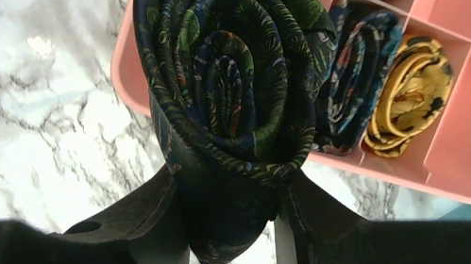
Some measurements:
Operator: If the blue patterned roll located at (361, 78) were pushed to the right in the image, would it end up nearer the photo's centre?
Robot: no
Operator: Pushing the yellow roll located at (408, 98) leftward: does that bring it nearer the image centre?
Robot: yes
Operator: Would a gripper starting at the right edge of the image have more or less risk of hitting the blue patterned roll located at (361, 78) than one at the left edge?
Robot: more
